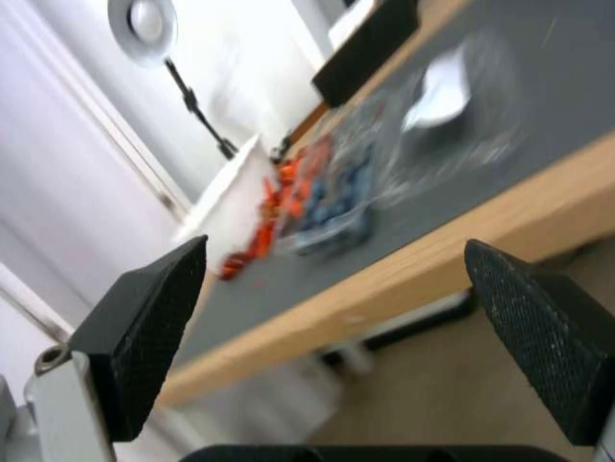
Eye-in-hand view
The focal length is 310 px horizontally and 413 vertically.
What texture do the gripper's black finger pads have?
A fine, bumpy grid-like texture
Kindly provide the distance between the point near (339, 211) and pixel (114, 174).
about 92.1cm
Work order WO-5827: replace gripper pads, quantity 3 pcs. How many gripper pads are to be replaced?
The work order calls for 3 pcs of gripper pads.
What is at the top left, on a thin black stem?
A round, pale lamp-like object
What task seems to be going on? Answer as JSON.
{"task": "unclear", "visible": "an open, empty gripper near a table with bagged items"}
